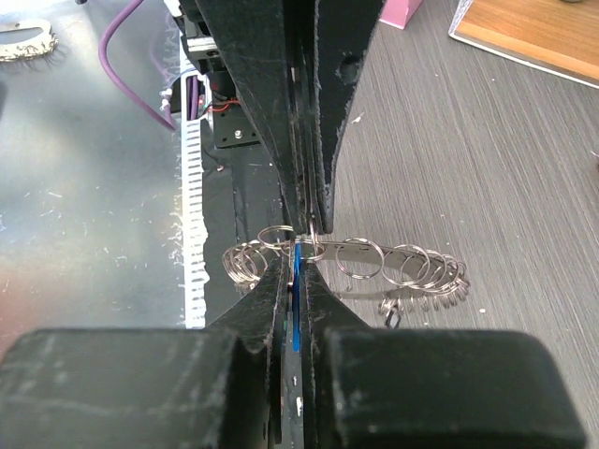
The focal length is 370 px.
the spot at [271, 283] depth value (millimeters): 113
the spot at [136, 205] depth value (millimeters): 477
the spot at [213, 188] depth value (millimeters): 471
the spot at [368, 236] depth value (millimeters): 431
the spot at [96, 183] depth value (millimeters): 495
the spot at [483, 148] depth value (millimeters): 451
